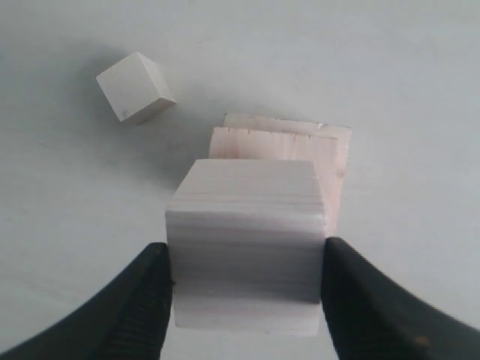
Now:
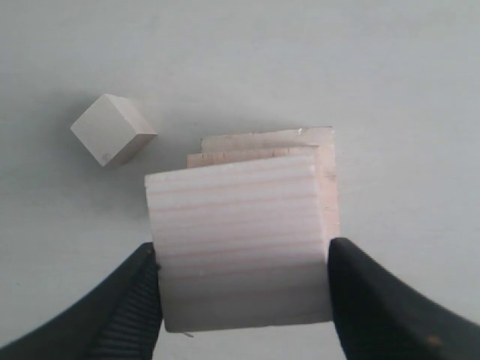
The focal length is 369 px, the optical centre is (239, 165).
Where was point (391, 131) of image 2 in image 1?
[401, 145]
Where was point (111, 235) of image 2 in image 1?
[113, 190]
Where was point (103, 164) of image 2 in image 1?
[121, 120]
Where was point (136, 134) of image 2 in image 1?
[159, 98]
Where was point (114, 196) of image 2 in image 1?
[123, 153]
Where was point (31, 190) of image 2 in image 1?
[42, 131]
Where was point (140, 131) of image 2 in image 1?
[163, 96]
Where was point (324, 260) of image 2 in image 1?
moved
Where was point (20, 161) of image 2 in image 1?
[37, 101]
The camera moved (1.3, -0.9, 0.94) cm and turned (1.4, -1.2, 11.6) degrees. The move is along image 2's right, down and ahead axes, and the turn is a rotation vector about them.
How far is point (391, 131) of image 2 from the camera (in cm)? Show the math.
In image 1: (401, 145)
Lens distortion: small
With the camera's turn undone = (401, 145) rotated by (-1.4, 1.2, -11.6) degrees = (403, 121)
Disparity in x = 403 - 391 = 12 px
Pixels from centre = 403 - 239 = 164 px
Depth = (focal length · move right - pixels from centre · move ahead) / disparity = (369 · 1.3 - 164 · 0.94) / 12 = (479.7 - 154.16) / 12 = 325.54 / 12 = 27.1 cm
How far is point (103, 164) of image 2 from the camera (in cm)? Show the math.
In image 1: (121, 120)
Lens distortion: small
With the camera's turn undone = (121, 120) rotated by (-1.4, 1.2, -11.6) degrees = (124, 153)
Disparity in x = 124 - 103 = 21 px
Pixels from centre = 124 - 239 = -115 px
Depth = (focal length · move right - pixels from centre · move ahead) / disparity = (369 · 1.3 - (-115) · 0.94) / 21 = (479.7 - (-108.1)) / 21 = 587.8 / 21 = 28.0 cm
